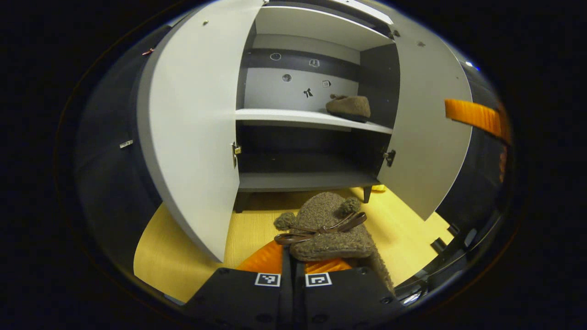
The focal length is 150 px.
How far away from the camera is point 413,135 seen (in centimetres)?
29.3

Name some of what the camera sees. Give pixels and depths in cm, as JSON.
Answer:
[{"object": "brown fuzzy slipper", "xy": [328, 222], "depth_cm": 12.0}]

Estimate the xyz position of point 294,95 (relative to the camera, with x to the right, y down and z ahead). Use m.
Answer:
(0.008, -0.334, 0.536)

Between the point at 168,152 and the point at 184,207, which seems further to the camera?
the point at 184,207

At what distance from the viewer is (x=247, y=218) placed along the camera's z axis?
404mm

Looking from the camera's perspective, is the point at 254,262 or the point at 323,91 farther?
the point at 323,91

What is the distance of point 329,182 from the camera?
0.420 m

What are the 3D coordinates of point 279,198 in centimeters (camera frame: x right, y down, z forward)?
(-4.3, 12.8, 50.6)

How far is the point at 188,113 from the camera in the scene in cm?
10.6

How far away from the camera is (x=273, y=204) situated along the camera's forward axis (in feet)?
1.564

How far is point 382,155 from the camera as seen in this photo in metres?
0.432

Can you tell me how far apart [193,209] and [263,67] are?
60.4 centimetres

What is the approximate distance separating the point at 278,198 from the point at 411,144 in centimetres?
47.7

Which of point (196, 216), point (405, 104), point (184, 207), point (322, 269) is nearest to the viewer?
point (322, 269)

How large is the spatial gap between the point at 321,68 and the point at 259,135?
432mm

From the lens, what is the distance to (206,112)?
0.487 ft

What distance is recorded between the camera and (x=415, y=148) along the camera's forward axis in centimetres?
29.2

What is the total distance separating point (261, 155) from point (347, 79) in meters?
0.543
